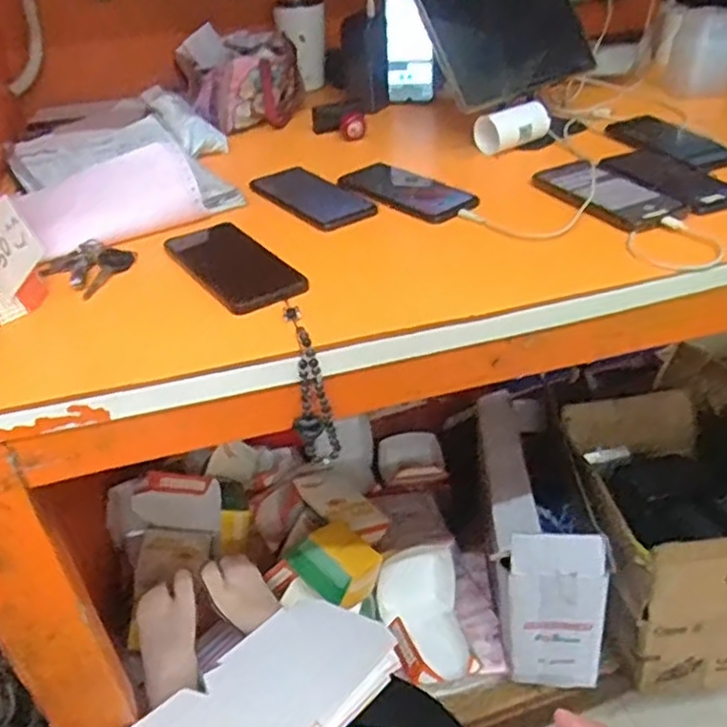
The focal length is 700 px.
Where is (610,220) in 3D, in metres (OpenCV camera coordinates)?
(0.254, -0.147, 0.720)

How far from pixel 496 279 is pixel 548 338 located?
123 millimetres

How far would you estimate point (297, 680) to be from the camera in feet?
2.564

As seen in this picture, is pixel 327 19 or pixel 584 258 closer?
pixel 584 258

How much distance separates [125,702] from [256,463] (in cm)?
61.2

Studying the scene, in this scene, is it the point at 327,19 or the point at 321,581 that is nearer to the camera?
the point at 321,581

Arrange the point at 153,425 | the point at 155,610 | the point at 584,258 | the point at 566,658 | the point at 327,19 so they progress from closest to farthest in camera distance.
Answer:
the point at 153,425 → the point at 584,258 → the point at 155,610 → the point at 566,658 → the point at 327,19

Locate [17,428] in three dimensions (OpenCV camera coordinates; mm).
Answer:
(-255, 48, 517)

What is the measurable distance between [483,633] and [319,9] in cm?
99.4

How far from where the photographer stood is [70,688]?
70.1 cm

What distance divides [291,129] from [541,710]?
37.68 inches

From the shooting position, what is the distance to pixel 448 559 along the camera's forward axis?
1.126 metres

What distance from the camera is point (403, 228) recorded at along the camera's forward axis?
2.443ft

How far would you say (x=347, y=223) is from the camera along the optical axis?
0.758 meters

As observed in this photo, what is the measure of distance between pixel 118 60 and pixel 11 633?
877 millimetres

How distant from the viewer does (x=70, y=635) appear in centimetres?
66.5

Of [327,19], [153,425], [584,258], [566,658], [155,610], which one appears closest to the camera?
[153,425]

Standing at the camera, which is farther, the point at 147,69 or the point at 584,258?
the point at 147,69

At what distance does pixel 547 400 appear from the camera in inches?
49.55

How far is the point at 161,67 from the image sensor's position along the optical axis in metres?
1.142

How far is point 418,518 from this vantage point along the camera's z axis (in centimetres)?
125.9

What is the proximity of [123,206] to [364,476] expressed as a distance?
0.867 m

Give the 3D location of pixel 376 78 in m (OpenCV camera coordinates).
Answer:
(0.020, -0.438, 1.077)
